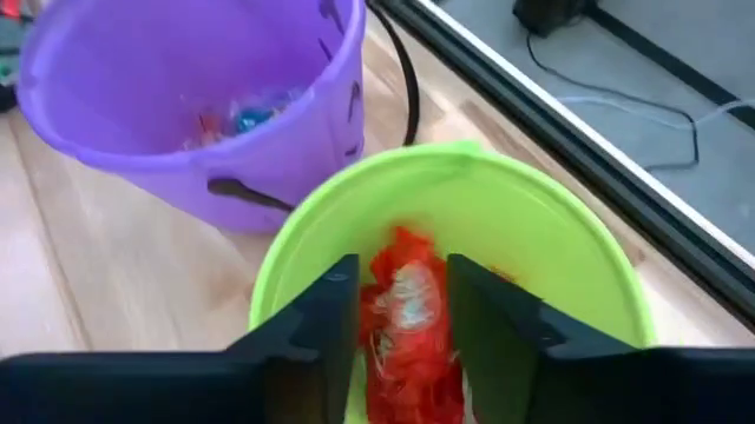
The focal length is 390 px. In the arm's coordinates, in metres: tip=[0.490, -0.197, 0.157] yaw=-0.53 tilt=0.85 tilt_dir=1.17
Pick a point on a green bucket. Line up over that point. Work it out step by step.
Green bucket: pixel (473, 236)
Where the gripper would land: (422, 332)
Gap right in the picture ≈ 0.031 m
Gap up in the picture ≈ 0.054 m
Picture right, in the arm's axes = (cos(yaw), sin(yaw)) = (cos(-0.53), sin(-0.53)) = (0.863, -0.506)
Picture up, in the arm's axes = (-sin(yaw), cos(yaw)) = (0.506, 0.863)
Move = gap right * picture right + gap up * picture up = 0.031 * (0.863, -0.506) + 0.054 * (0.506, 0.863) = (0.054, 0.031) m
Target = tip + move = (0.490, -0.197) + (0.054, 0.031) = (0.544, -0.166) m
Length of the move = sqrt(0.054^2 + 0.031^2) = 0.062 m
Already lined up (within 0.02 m)? 0.062 >= 0.02, so no
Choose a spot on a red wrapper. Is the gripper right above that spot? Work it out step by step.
Red wrapper: pixel (406, 293)
Where the gripper would land: (422, 332)
Gap right in the picture ≈ -0.007 m
Gap up in the picture ≈ 0.018 m
Picture right, in the arm's axes = (cos(yaw), sin(yaw)) = (cos(-0.53), sin(-0.53)) = (0.863, -0.506)
Picture up, in the arm's axes = (-sin(yaw), cos(yaw)) = (0.506, 0.863)
Move = gap right * picture right + gap up * picture up = -0.007 * (0.863, -0.506) + 0.018 * (0.506, 0.863) = (0.003, 0.019) m
Target = tip + move = (0.490, -0.197) + (0.003, 0.019) = (0.493, -0.178) m
Length of the move = sqrt(0.003^2 + 0.019^2) = 0.019 m
Lined up (within 0.02 m)? 0.019 < 0.02, so yes
